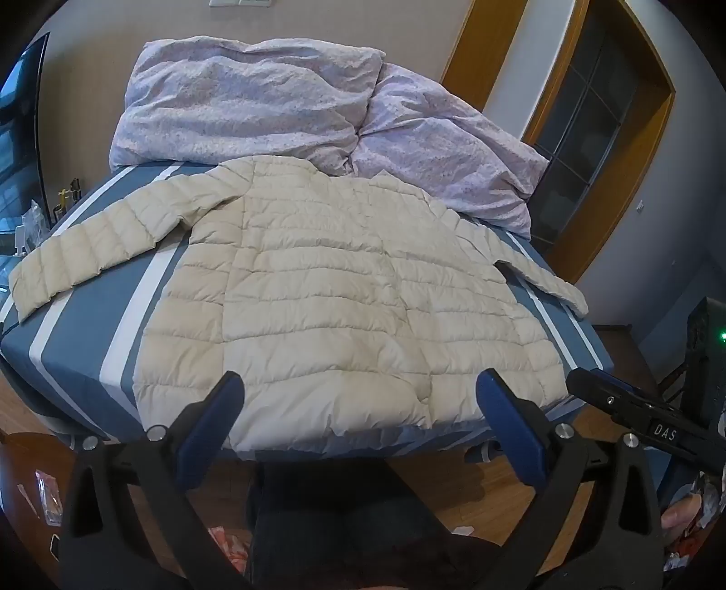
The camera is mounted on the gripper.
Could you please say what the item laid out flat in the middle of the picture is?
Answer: A cream quilted jacket
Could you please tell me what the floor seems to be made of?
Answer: Wood, or a wood-look material
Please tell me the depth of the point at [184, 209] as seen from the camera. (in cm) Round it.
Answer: 31 cm.
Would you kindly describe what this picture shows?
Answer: A cream quilted jacket lies spread out with its sleeves extended on a blue-and-white striped bed, with lilac patterned bedding behind it and dark gripper fingers in the foreground.
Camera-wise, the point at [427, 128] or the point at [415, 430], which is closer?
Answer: The point at [415, 430], I think.
